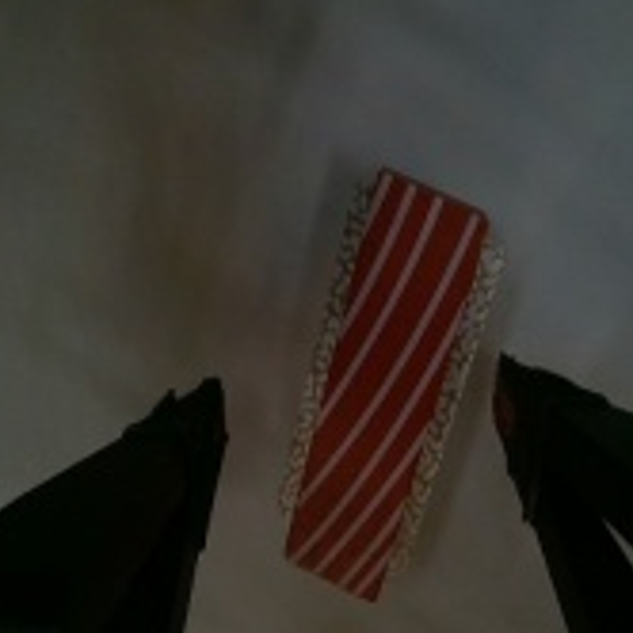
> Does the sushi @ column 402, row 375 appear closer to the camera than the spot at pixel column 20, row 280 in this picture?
Yep.
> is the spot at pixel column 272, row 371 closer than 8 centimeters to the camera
Nope.
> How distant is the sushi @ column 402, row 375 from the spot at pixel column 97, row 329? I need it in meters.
0.107 meters.
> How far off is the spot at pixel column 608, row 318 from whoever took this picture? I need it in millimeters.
151 millimeters.
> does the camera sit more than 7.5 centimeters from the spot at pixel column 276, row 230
Yep.
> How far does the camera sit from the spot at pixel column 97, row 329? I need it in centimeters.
19.4 centimeters.
